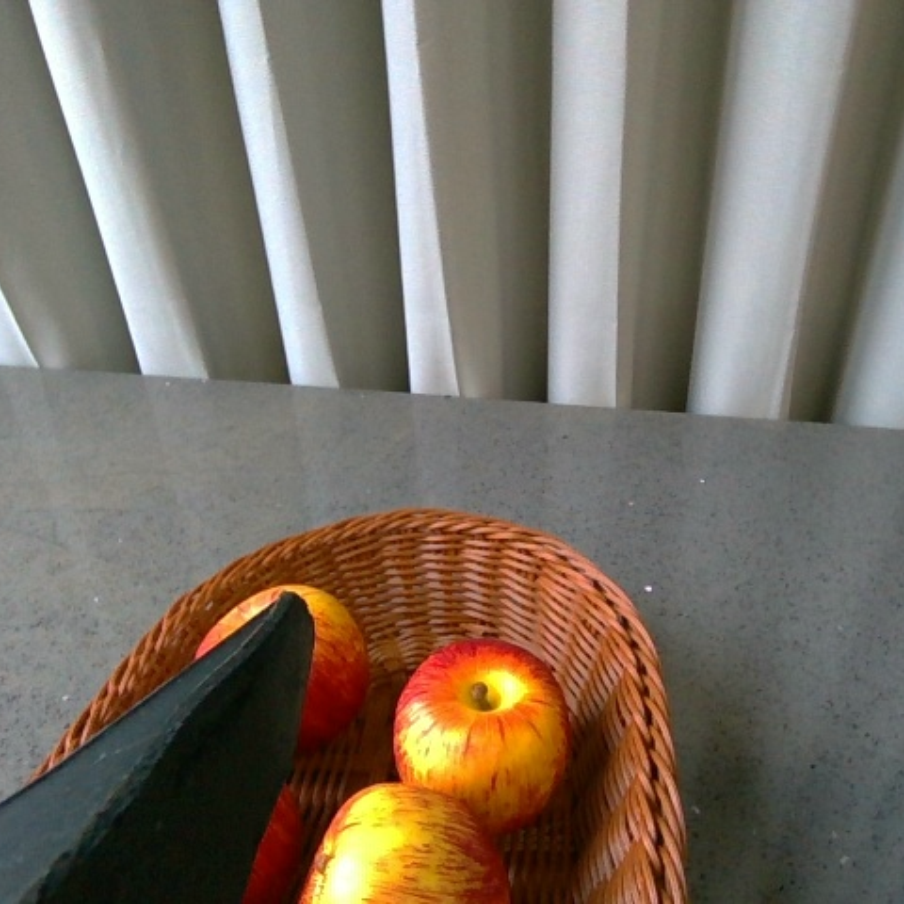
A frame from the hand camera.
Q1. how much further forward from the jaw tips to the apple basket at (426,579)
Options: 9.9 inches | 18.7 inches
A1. 9.9 inches

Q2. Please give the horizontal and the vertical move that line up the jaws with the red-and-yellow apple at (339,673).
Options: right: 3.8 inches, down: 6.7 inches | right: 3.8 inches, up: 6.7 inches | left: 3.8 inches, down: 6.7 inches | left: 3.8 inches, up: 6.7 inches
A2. left: 3.8 inches, down: 6.7 inches

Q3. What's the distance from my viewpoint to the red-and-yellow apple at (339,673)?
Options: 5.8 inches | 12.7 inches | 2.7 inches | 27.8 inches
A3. 12.7 inches

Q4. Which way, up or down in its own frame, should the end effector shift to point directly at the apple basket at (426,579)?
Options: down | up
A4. down

